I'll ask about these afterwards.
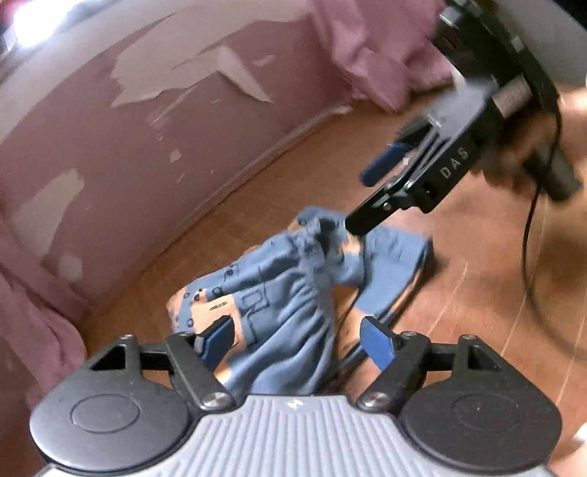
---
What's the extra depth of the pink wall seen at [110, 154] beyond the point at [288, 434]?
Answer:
roughly 15.3 inches
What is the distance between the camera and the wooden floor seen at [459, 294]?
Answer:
roughly 7.5 inches
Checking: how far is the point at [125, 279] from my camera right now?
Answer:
roughly 19.1 inches
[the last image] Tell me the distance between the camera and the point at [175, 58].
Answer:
roughly 17.5 inches
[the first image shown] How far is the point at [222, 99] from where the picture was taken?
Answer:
roughly 21.4 inches
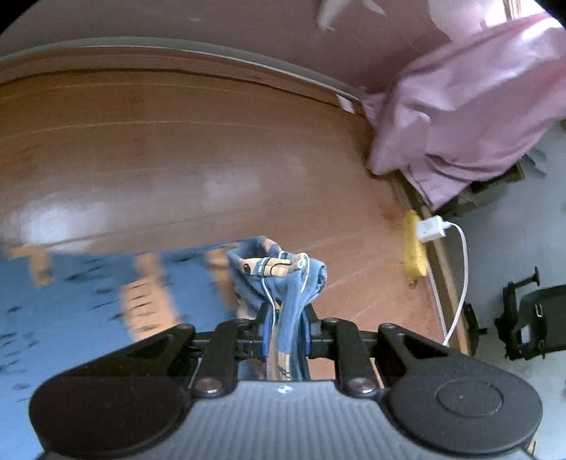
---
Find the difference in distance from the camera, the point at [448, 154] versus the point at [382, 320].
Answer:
roughly 5.9 inches
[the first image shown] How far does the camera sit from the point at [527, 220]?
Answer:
roughly 7.8 inches
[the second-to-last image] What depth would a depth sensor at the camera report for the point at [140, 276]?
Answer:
roughly 18.3 inches
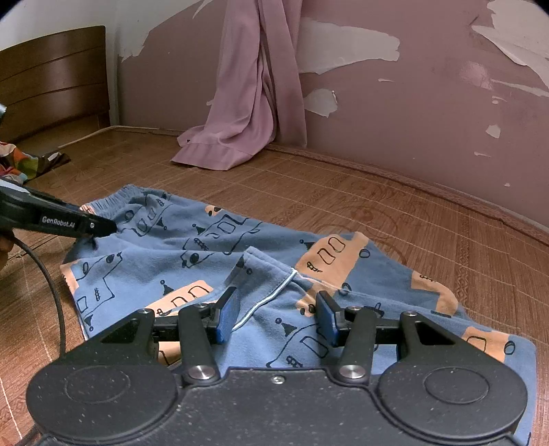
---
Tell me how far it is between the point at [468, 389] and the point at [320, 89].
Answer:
roughly 21.1 inches
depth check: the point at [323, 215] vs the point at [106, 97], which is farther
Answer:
the point at [106, 97]
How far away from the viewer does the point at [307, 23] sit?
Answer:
roughly 15.4 inches
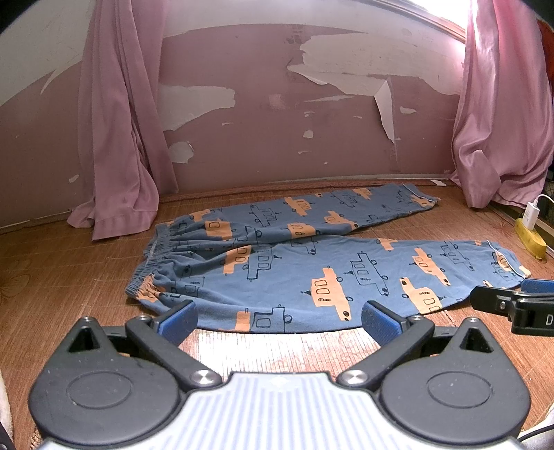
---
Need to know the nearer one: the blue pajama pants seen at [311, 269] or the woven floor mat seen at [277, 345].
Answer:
the woven floor mat
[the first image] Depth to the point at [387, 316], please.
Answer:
roughly 8.0 inches
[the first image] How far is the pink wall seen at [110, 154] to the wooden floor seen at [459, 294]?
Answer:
roughly 24.2 inches
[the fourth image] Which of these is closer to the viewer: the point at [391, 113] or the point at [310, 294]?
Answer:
the point at [310, 294]
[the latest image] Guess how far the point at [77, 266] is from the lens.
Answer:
roughly 14.0 inches
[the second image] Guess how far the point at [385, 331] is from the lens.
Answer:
roughly 3.4 inches
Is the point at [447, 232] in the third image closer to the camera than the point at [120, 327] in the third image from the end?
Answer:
no
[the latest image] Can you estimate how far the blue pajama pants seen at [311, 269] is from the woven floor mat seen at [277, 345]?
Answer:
roughly 5.2 inches
